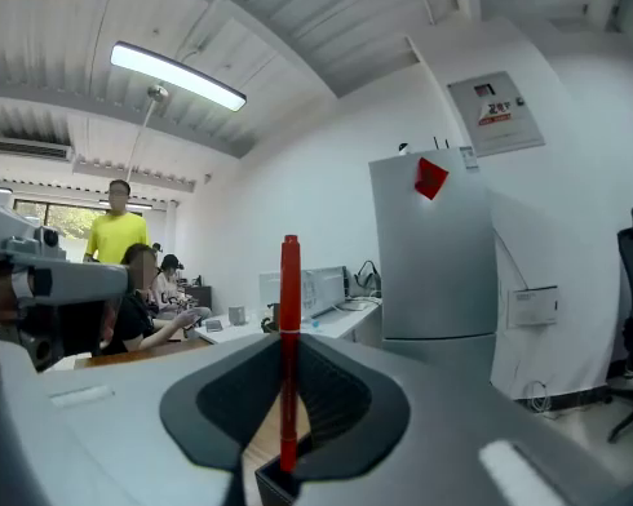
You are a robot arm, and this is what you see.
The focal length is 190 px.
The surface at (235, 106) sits 54in from the camera.
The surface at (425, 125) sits 50in from the camera.
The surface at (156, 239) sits 156in from the camera.
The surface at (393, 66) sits 54in from the camera.
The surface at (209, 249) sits 120in from the camera.
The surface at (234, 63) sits 48in from the camera.
